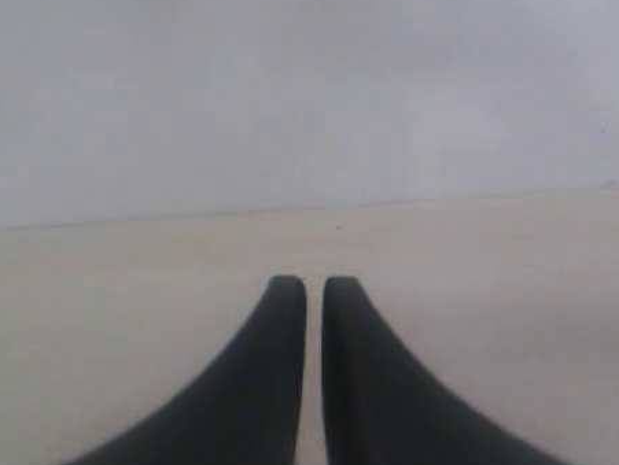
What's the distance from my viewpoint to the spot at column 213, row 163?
69.0 cm
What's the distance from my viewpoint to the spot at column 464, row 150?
70.5 cm
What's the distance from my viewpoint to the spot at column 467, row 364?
48.5 cm
